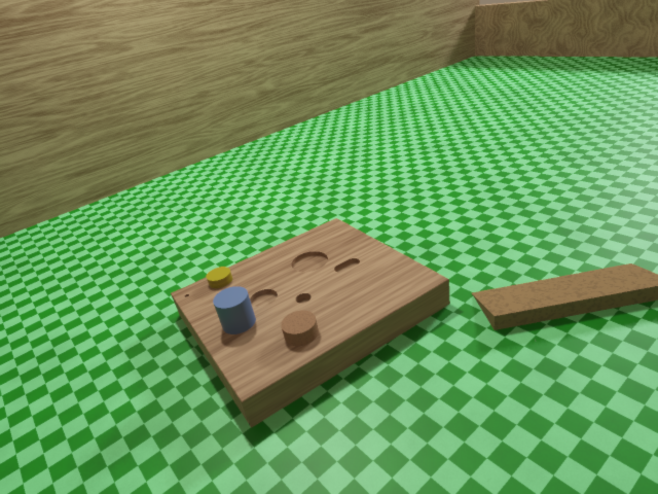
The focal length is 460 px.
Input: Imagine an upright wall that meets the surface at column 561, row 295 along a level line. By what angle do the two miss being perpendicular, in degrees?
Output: approximately 16 degrees
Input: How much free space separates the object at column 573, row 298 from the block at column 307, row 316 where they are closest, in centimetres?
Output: approximately 2.2 cm
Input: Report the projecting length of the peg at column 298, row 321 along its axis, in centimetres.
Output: approximately 1.2 cm
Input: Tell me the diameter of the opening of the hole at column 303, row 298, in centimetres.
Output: approximately 1.4 cm
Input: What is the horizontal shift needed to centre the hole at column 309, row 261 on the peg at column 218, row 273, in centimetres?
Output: approximately 8.6 cm
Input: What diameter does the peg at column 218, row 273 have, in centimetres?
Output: approximately 2.3 cm
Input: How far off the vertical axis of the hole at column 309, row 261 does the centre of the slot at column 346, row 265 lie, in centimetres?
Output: approximately 3.9 cm
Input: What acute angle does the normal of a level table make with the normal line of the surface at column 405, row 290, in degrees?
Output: approximately 0 degrees
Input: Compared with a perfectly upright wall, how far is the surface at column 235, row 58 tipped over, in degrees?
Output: approximately 0 degrees
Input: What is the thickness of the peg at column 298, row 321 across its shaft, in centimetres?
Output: approximately 2.7 cm
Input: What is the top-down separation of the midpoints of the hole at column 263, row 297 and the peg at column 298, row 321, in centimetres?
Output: approximately 6.4 cm
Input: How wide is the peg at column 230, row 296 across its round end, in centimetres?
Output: approximately 2.8 cm
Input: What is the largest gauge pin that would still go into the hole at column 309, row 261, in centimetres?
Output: approximately 3.5 cm
